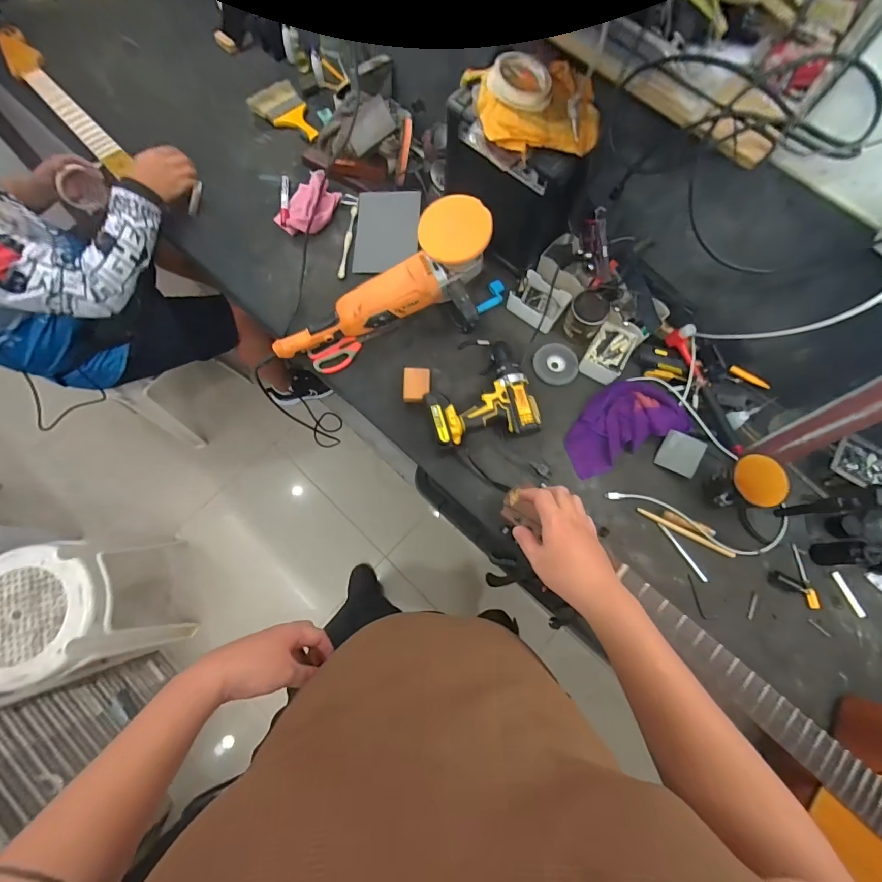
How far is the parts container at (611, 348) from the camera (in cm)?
80.9
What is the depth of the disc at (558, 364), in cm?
82.8
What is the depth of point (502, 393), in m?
0.741
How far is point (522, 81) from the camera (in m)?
0.606
